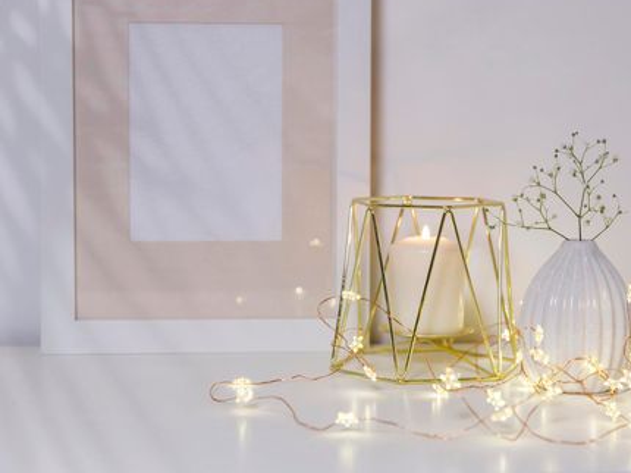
Query: Could you estimate how far the white candle is from the camera (m)? A rough figure will do. Answer in a sentence.
Result: The estimated depth of the white candle from the camera is 1.13 m.
Query: The white ceramic vase further away than the dried baby's breath sprig?
Result: no
Query: I'd like the distance from the camera to the gold geometric candle holder. Give it in m. A rough figure will do. Answer in a sentence.
Result: Measured from the camera, the gold geometric candle holder is 1.11 m away.
Query: Give the 3D distance separating pixel <499, 16> and the white candle at <414, 284>. Give it in m. A rough figure will do. Answer in a sentence.
Result: Going straight from pixel <499, 16> to the white candle at <414, 284> covers 0.26 m.
Query: Estimate how far the dried baby's breath sprig at <577, 201> lies from the white ceramic vase at <575, 313> in the physical scene. Give it in m. A rough figure will do. Answer in a sentence.
Result: The actual distance between the white ceramic vase at <575, 313> and the dried baby's breath sprig at <577, 201> is close to 0.19 m.
Query: Can you tell how far pixel <308, 143> is from the camera (m)? A rough figure will do. Answer in a sentence.
Result: Looking through the camera, pixel <308, 143> is about 1.19 m away.
